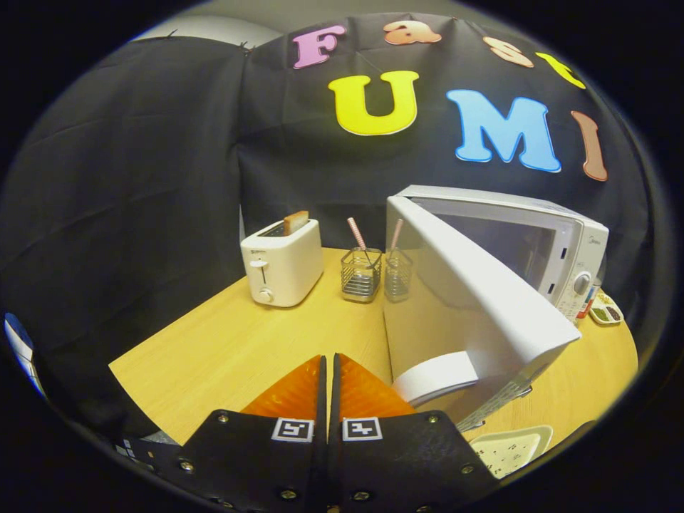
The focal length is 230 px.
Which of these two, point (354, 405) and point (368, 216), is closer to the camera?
point (354, 405)

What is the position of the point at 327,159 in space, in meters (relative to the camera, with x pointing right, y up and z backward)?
(-0.048, 0.393, -0.756)

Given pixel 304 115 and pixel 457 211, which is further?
pixel 304 115

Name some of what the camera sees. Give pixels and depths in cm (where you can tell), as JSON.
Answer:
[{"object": "white microwave", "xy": [566, 246]}, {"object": "white toaster", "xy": [283, 262], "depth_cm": 42.8}, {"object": "wire holder", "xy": [361, 274]}, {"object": "wooden table", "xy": [227, 349], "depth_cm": 35.6}, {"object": "pale dish", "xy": [512, 449]}]

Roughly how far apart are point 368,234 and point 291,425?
2.549ft

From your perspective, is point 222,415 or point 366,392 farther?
point 366,392

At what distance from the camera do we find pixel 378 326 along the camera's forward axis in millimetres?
408

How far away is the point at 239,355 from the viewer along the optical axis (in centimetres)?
34.1

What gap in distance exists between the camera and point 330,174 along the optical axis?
2.541 feet

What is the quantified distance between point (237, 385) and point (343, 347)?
18.9cm

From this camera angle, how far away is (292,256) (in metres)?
0.435

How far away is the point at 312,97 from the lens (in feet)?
2.211

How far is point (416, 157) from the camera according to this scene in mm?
651

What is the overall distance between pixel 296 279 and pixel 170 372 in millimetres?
336

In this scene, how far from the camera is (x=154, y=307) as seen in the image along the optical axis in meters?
0.595

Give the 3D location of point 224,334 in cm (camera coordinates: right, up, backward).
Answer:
(-23.2, -17.6, -39.7)

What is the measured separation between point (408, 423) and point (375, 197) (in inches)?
29.89

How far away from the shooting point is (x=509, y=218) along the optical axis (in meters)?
0.303
